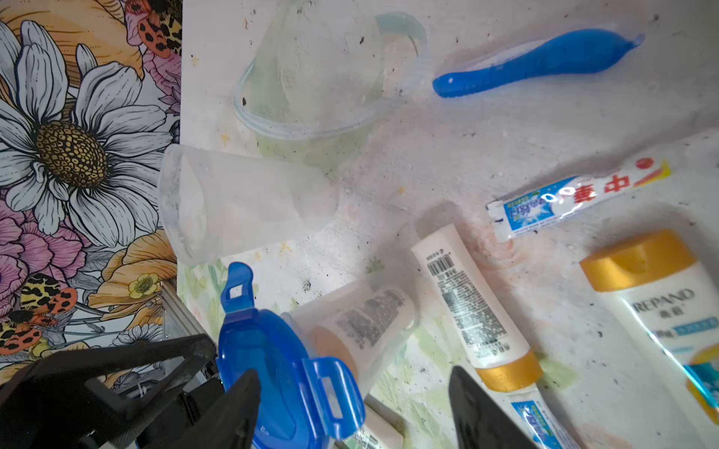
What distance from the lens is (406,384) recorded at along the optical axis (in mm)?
259

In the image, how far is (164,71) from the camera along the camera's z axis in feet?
1.511

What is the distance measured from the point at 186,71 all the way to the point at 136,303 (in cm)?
49.3

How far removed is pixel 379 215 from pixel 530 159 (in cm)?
12.7

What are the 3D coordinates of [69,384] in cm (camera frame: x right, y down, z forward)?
(-16.4, 8.0, 14.5)

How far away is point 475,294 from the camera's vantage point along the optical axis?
0.184m

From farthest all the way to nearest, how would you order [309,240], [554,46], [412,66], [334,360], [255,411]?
1. [309,240]
2. [412,66]
3. [554,46]
4. [334,360]
5. [255,411]

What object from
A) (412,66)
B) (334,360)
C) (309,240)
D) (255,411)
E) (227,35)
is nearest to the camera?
(255,411)

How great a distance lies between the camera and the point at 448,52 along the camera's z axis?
195mm

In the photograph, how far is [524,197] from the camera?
0.172 metres

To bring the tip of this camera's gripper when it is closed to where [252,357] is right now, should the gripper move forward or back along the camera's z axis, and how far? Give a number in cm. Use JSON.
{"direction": "forward", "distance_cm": 4.0}

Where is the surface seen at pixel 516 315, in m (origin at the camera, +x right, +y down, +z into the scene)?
(0.126, 0.058, 0.193)

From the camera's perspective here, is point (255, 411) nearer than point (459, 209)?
Yes

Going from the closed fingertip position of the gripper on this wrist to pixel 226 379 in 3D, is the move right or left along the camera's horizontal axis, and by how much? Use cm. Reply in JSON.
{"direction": "left", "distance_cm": 7.3}

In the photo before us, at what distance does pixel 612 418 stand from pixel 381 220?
211 mm

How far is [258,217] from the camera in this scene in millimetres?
207

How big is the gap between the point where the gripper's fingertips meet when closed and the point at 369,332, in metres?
0.082

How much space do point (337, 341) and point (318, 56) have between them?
0.864ft

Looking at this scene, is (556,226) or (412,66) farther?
(412,66)

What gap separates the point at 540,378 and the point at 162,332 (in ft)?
2.667

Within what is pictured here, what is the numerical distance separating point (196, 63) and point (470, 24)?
0.410 meters

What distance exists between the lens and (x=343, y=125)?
0.259m

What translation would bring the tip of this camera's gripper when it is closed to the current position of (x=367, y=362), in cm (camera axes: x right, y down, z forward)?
(0.9, 2.7, 6.8)

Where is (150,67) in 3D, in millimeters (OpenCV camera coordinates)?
(-357, -277, 445)

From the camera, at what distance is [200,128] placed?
0.418 metres

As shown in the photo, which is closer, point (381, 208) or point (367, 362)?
point (367, 362)

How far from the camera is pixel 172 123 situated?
1.647 feet
